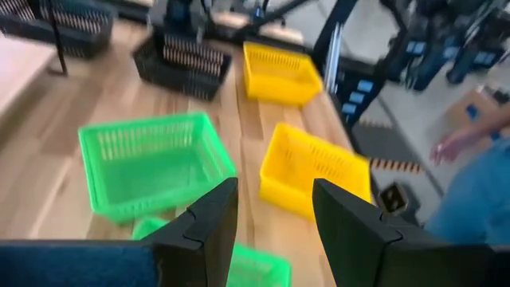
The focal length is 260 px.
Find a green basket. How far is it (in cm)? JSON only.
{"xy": [156, 159], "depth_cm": 35.3}
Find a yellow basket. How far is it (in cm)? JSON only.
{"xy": [269, 68], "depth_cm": 58.2}
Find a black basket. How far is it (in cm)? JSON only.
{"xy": [181, 58], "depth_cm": 51.8}
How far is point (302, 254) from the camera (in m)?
0.327
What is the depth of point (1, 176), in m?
0.281
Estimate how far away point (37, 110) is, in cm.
34.8
